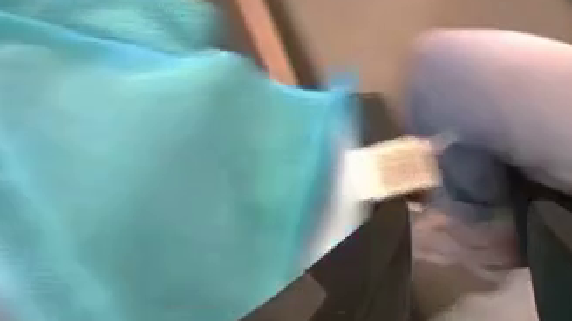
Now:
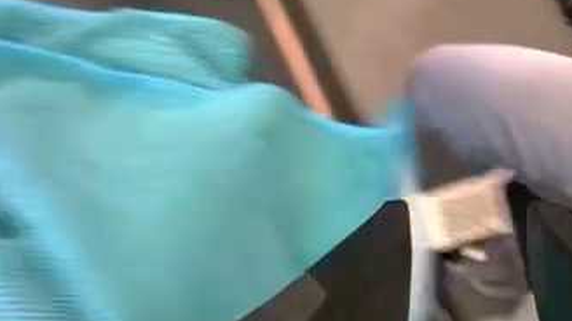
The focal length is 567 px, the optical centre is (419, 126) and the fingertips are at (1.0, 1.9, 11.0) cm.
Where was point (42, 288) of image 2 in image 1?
[6, 220]
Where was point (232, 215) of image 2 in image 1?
[181, 162]
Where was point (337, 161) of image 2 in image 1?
[286, 121]
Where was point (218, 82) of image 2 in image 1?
[179, 48]
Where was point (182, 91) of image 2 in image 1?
[144, 55]
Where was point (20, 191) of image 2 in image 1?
out of view
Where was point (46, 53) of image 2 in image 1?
[17, 18]
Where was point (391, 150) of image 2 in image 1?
[332, 111]
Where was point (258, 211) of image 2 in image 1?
[212, 163]
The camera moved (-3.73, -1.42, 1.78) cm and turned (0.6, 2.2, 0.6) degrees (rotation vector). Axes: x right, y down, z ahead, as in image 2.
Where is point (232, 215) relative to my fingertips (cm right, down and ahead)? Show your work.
In image 1: (181, 162)
Lens distortion: small
Corrected for the turn = (181, 162) rotated by (-0.6, -2.2, -0.6) degrees = (155, 171)
Shift in x = 155 − 232 = -77 px
Pixels from centre = 155 − 419 = -264 px
Depth = (focal length × move right − pixels from centre × move ahead) ÷ shift = (567 × (-3.73) − (-264) × 1.78) ÷ (-77) = (-2114.91 − (-469.92)) ÷ (-77) = -1644.99 ÷ (-77) = 21.4 cm
Right of the camera = (x − centre x) × depth ÷ focal length = (232 − 419) × 21.4 ÷ 567 = -7.1 cm
Down from the camera = (y − centre y) × depth ÷ focal length = (215 − 126) × 21.4 ÷ 567 = 3.4 cm
From the fingertips = (right, down, depth) − fingertips = (-7.1, 3.4, 21.4) − (1.0, 1.9, 11.0) = (-8.1, 1.5, 10.4) cm
Between the fingers? no
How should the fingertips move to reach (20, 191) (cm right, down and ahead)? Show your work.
In image 1: out of view, so can't triangulate
Depth ≈ 18.2 cm
Right of the camera ≈ -13.0 cm
Down from the camera ≈ 2.1 cm
From the fingertips = (right, down, depth) − fingertips = (-13.0, 2.1, 18.2) − (1.0, 1.9, 11.0) = (-14.0, 0.2, 7.2) cm
Between the fingers? no
